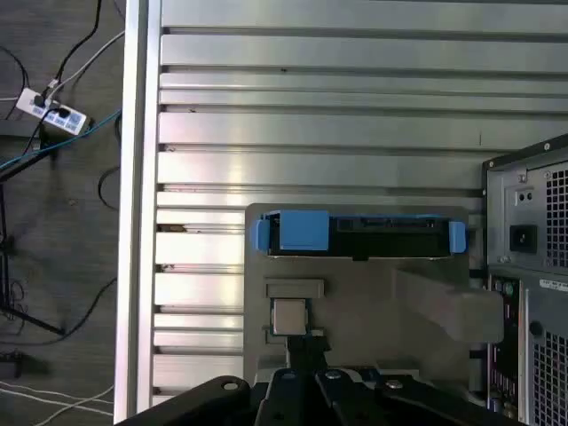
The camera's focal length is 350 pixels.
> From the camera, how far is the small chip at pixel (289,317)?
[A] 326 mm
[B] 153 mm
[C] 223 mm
A
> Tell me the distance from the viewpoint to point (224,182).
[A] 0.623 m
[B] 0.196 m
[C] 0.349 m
C
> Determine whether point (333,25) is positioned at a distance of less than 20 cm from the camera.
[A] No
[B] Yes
A
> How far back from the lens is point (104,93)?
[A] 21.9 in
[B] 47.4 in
B
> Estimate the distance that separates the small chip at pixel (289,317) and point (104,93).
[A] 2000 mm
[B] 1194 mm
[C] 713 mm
B
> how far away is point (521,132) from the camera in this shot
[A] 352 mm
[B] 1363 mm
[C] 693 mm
A
